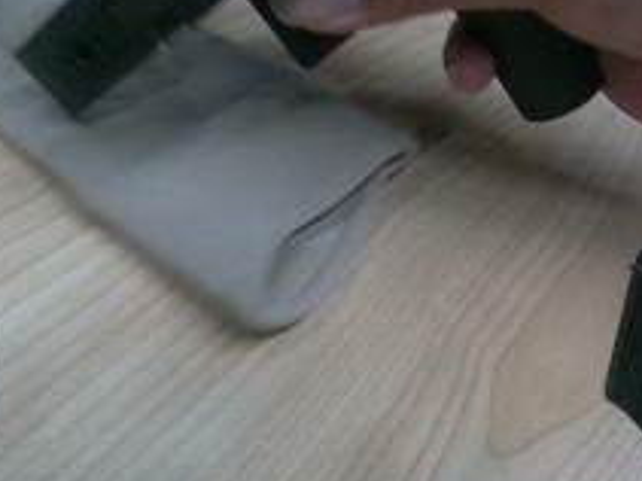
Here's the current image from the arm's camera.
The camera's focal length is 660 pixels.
Ranking the point at column 573, row 305 and the point at column 241, row 391 by depth, the farther comes out as the point at column 573, row 305.
The point at column 290, row 147 is at a depth of 20 cm.
Comparing the point at column 147, row 369 with the point at column 269, row 41, the nearer to the camera is the point at column 147, row 369.
As the crow flies, the point at column 147, row 369 to the point at column 573, row 305 is 11 cm.
The distance of the point at column 241, row 391 from the point at column 390, row 427 is about 3 cm.
The estimated depth of the point at column 603, row 208 from the camera is 21 cm.
